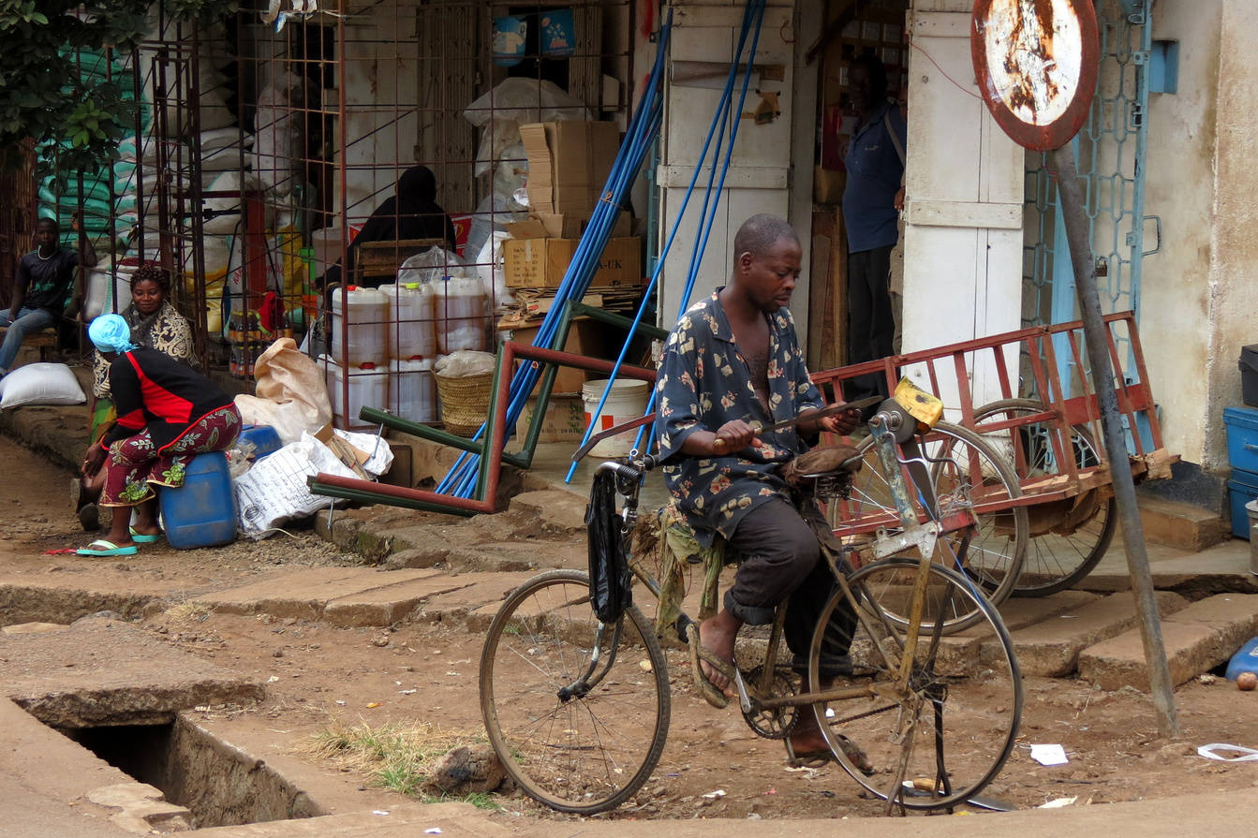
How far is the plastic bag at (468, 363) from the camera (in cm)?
1951.6
